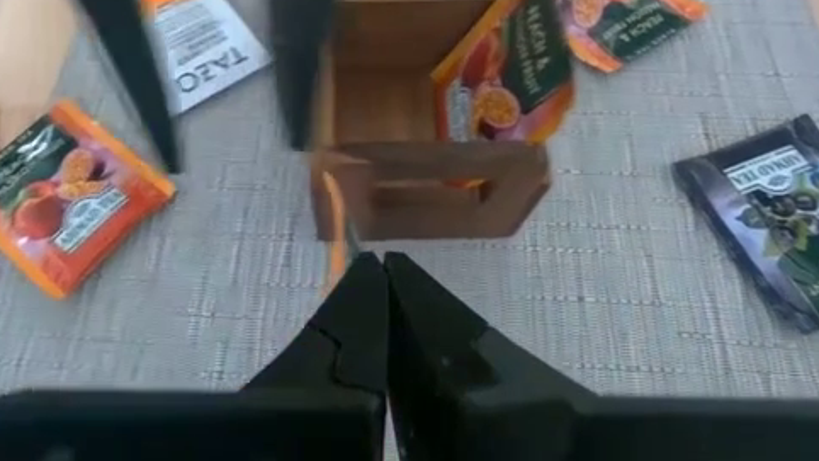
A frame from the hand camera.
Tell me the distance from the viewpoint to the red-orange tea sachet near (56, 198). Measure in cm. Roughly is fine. around 23cm
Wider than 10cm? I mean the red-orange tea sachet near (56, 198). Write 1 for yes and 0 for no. 0
